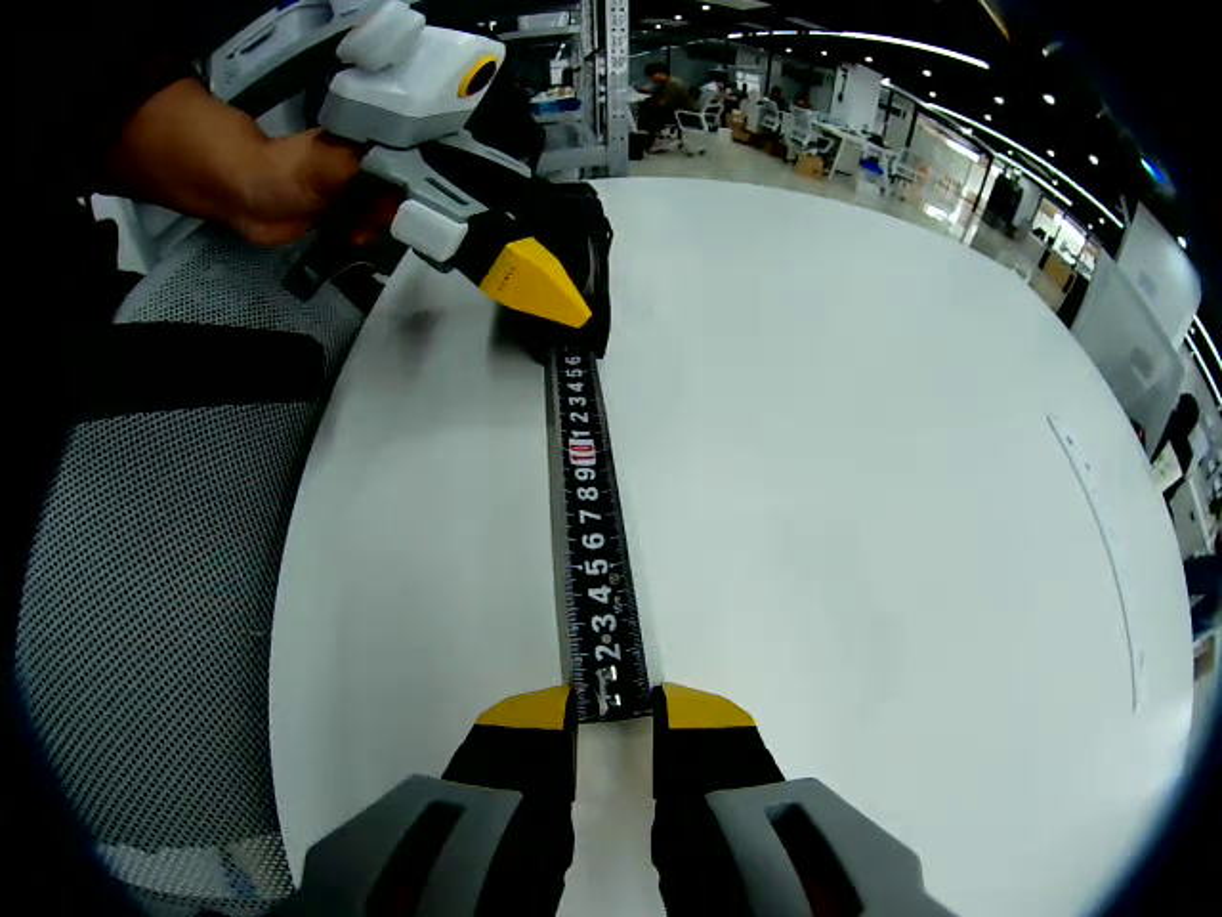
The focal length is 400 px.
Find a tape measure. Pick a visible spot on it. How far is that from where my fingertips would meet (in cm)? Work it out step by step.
Where the fingertips would meet: pixel (628, 669), depth ~ 12.5 cm
Tape measure: pixel (608, 673), depth ~ 10.8 cm
Forward = object depth - fingertip depth = 10.8 - 12.5 = -1.7 cm
Right of the fingertips ~ -0.6 cm
Down from the fingertips ~ -0.7 cm
Straight-line distance = sqrt(forward**2 + right**2 + down**2) = sqrt((-1.7)**2 + (-0.6)**2 + (-0.7)**2) = 1.9 cm
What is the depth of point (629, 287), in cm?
24.5
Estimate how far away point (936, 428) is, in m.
0.183
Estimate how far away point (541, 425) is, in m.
0.185
